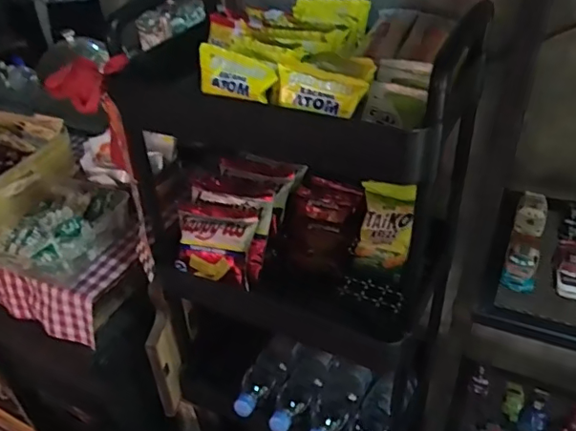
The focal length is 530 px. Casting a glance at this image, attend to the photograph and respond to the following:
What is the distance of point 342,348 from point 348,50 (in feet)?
1.904

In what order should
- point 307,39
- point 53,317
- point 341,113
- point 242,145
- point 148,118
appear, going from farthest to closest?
point 242,145, point 148,118, point 53,317, point 307,39, point 341,113

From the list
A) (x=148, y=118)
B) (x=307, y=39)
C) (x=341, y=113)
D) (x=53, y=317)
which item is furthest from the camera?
(x=148, y=118)

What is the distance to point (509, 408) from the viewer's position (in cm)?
90.8

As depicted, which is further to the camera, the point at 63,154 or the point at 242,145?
the point at 242,145

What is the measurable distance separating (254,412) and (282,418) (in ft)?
0.213

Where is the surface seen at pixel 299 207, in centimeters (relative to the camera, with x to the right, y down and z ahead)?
(2.0, -1.5, 95.4)

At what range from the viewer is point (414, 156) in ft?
1.714

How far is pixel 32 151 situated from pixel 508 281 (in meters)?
0.903

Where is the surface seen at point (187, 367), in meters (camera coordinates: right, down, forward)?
(-0.199, 0.302, 1.058)

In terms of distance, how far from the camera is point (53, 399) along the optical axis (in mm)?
1263

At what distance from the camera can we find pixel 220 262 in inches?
32.07

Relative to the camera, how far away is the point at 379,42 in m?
0.628

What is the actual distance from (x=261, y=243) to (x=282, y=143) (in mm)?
431

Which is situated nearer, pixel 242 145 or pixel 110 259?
pixel 110 259

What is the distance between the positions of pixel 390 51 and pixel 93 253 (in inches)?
23.07

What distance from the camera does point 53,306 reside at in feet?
2.906

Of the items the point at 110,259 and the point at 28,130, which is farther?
the point at 28,130

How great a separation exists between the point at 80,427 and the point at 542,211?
110.2cm

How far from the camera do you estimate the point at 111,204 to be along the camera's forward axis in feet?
3.098

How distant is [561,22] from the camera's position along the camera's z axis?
26.11 inches

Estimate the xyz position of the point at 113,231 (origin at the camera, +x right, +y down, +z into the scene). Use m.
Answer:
(-0.310, 0.028, 0.945)

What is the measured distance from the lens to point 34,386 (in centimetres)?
128.3
